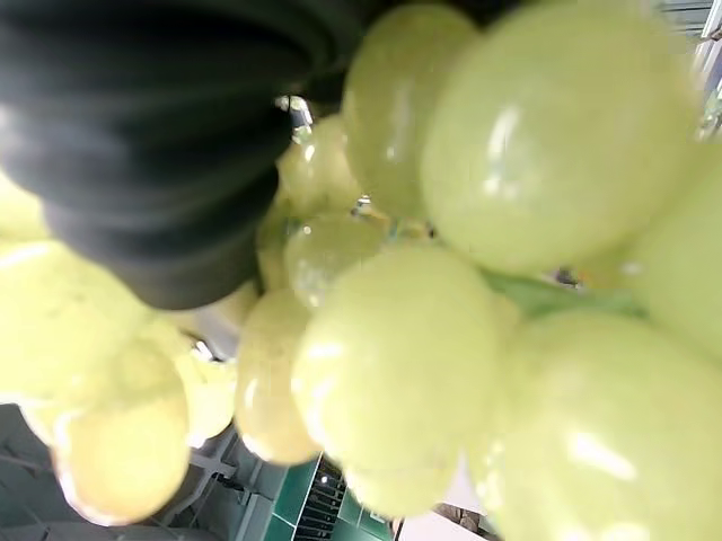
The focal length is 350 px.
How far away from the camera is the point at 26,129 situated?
4.5 cm

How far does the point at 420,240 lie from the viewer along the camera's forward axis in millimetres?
63

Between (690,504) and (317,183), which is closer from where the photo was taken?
(690,504)

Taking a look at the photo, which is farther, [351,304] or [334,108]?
[334,108]

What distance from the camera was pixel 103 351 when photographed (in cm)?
8.1

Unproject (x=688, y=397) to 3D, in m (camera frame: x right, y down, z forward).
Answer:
(0.041, 0.013, 0.042)

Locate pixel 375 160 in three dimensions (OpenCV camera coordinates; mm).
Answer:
(6, -24, 67)

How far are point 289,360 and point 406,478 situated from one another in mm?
34

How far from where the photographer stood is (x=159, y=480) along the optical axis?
88 millimetres

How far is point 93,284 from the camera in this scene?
0.262ft

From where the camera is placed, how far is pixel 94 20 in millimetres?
38

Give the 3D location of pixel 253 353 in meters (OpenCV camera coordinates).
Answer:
(-0.020, 0.015, 0.079)

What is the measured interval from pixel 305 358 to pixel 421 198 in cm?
3.6

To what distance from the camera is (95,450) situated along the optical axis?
0.080 m

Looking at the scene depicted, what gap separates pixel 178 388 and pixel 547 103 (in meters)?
0.097

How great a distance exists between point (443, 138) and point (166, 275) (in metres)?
0.053

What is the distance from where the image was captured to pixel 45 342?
7.6 cm

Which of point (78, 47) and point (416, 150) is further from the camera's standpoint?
point (416, 150)

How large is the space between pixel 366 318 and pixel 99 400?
69 mm

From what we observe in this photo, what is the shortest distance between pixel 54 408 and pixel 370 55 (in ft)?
0.321

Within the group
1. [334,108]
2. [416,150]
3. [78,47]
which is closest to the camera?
[78,47]

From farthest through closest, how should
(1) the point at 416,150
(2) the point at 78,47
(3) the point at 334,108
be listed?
(3) the point at 334,108 > (1) the point at 416,150 > (2) the point at 78,47

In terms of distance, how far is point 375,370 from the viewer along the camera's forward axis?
0.052 metres
